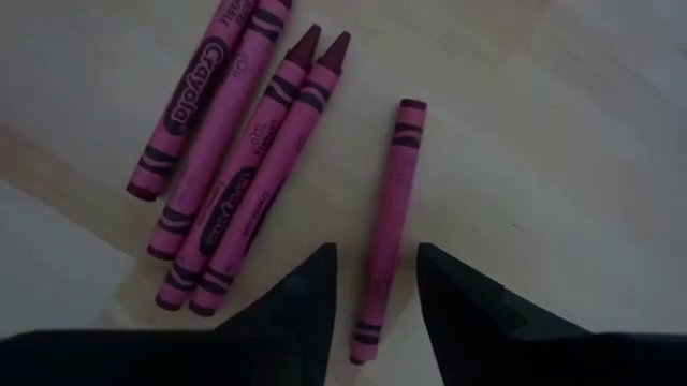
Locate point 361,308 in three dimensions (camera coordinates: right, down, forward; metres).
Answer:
(0.004, 0.036, 0.109)

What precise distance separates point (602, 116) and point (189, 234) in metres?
0.134

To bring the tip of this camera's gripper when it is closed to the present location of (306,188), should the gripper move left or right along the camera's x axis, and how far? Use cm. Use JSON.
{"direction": "left", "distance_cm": 2.3}

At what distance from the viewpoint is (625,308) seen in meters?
0.119

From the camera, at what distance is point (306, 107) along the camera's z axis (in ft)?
0.324

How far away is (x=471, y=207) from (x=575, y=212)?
36 millimetres

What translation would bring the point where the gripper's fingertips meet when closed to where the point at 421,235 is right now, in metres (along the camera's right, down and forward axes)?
(0.013, -0.005, 0.002)

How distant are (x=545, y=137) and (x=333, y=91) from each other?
0.228 ft

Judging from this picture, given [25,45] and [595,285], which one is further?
[595,285]

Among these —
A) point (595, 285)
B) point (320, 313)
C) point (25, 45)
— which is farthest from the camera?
point (595, 285)

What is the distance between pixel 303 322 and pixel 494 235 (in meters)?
0.077

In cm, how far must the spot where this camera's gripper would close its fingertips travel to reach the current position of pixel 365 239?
0.7

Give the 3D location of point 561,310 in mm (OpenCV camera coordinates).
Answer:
(73, 39, 117)

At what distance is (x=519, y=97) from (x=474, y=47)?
21 mm

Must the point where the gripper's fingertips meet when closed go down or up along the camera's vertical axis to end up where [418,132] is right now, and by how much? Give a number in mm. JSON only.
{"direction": "up", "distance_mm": 36}

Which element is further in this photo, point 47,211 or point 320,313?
point 47,211

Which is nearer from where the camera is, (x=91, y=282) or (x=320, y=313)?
(x=320, y=313)

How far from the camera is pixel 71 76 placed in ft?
0.323

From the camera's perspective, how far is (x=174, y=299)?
0.326ft

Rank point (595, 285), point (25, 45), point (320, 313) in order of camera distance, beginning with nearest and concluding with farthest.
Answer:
point (320, 313)
point (25, 45)
point (595, 285)

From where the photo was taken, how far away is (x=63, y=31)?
9.7 centimetres

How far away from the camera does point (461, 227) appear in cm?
11.2

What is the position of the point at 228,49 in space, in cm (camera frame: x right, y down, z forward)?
(-3.4, -4.1, 9.7)

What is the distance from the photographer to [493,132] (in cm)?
11.0

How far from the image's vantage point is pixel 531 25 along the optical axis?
0.353ft

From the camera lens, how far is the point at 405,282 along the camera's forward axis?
11.2cm

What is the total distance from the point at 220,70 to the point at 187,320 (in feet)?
0.250
